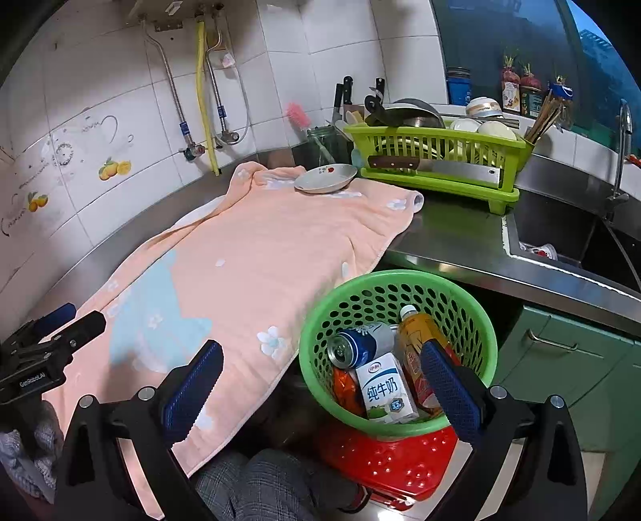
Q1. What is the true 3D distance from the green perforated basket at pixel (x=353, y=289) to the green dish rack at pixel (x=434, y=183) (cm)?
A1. Close to 30.2 cm.

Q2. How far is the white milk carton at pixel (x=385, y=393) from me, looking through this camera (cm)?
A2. That's 31.5 cm.

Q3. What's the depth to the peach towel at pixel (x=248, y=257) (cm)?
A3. It's roughly 45.1 cm from the lens.

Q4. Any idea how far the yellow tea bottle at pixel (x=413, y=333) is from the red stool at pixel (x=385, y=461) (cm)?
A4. That's roughly 27.1 cm.

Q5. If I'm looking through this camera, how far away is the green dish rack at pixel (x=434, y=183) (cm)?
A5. Its depth is about 46.9 cm.

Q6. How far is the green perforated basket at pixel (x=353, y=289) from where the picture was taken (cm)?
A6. Around 40.0 cm.

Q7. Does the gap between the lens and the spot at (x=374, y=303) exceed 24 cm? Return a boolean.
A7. true

